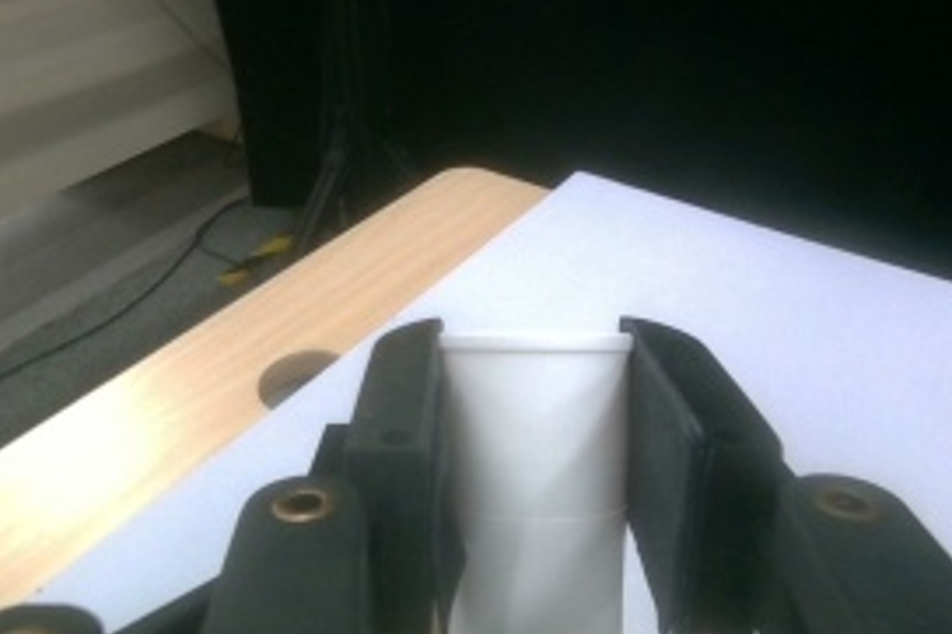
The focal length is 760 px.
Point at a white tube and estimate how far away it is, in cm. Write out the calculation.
Location: (537, 408)
Edge pixels: (467, 544), (621, 544)
Apparent span = 621 - 467 = 154 px
Actual span: about 1.9 cm
Depth = focal length * actual span / apparent span = 760 * 1.9 / 154 = 9.4 cm
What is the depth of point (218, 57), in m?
1.69
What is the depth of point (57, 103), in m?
1.39
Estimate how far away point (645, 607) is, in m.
0.27
